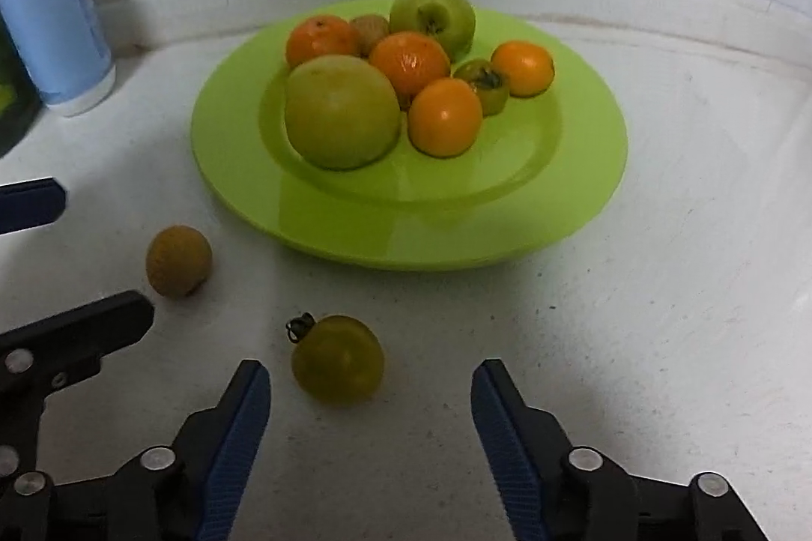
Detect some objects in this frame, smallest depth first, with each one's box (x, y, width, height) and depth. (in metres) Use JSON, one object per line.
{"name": "green tomato", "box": [287, 313, 97, 92], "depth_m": 0.135}
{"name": "large green fruit", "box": [284, 55, 117, 115], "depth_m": 0.180}
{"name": "orange fruit", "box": [407, 78, 76, 80], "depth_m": 0.196}
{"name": "green plate", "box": [191, 10, 436, 260], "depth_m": 0.202}
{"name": "orange fruit", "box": [369, 31, 82, 77], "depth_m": 0.210}
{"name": "green tomato", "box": [454, 59, 56, 58], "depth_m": 0.213}
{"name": "orange fruit", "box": [490, 40, 65, 57], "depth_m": 0.224}
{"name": "orange fruit", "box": [285, 14, 78, 54], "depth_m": 0.229}

